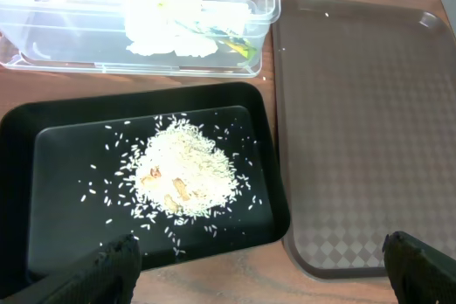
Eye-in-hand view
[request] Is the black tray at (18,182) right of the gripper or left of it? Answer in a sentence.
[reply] That's left.
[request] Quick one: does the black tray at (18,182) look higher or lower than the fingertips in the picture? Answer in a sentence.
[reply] The black tray at (18,182) is higher in the picture.
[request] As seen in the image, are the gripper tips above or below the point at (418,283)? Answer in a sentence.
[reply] The gripper tips appear above the point at (418,283) in the image.
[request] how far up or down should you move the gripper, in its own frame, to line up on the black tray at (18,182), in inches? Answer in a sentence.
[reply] Move the gripper 3 in down.
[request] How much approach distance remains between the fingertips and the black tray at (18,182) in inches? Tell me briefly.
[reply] 7 in more.
